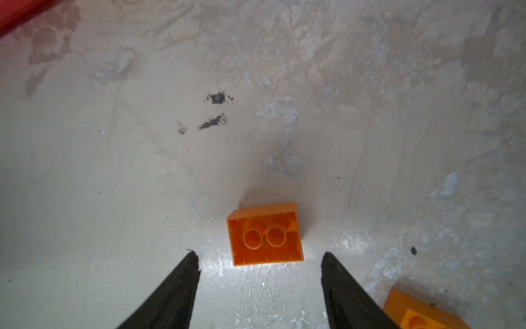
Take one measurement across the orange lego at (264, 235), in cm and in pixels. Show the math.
True size ≈ 4.9 cm
Opposite edges: (230, 240), (299, 231)
Size in the image = sqrt((299 - 230)^2 + (240 - 231)^2) = 70 px
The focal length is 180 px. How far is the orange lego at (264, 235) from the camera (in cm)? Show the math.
Distance = focal length * true size / size in the image = 180 * 4.9 / 70 = 12.6 cm
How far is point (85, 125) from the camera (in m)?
0.171
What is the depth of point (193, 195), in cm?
15.7
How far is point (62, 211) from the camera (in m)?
0.178
